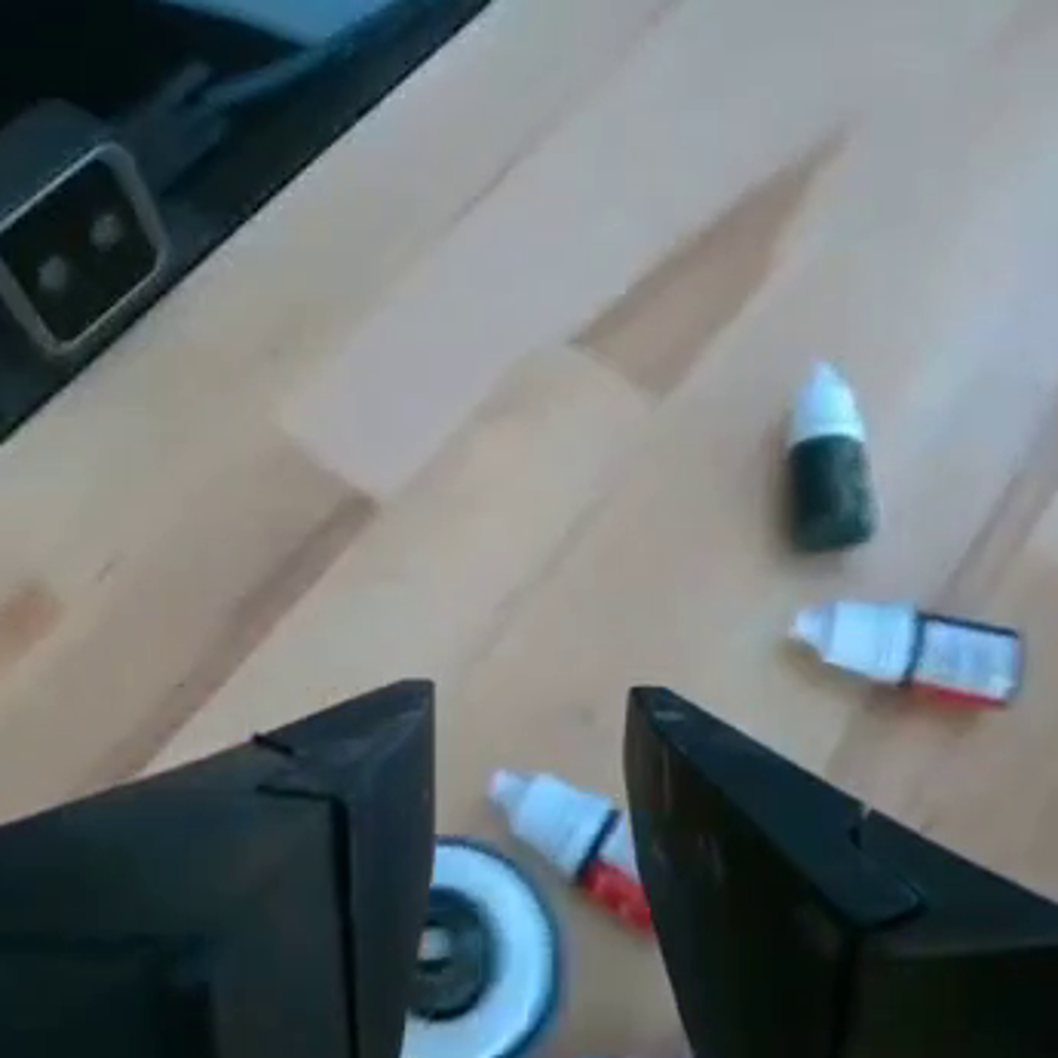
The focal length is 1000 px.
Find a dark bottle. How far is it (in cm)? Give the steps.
Position in the image: (832, 464)
Endpoints: (786, 458), (866, 458)
Size in the image = 866 - 786 = 80 px
True size ~ 1.9 cm
Depth = focal length * true size / size in the image = 1000 * 1.9 / 80 = 23.8 cm
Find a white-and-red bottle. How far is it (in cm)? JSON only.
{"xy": [568, 841], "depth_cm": 21.0}
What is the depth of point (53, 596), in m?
0.252
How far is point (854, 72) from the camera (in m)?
0.319
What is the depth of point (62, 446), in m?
0.270
